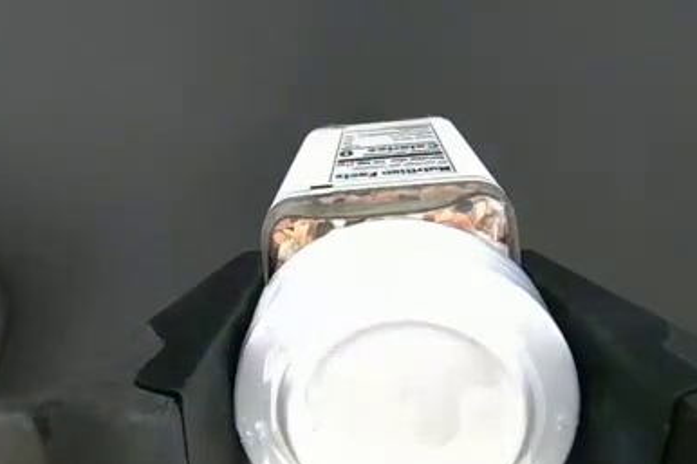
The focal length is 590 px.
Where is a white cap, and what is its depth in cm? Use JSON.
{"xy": [408, 392], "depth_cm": 7.5}
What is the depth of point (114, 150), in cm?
18.1
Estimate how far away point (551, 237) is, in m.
0.194
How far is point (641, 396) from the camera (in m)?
0.064
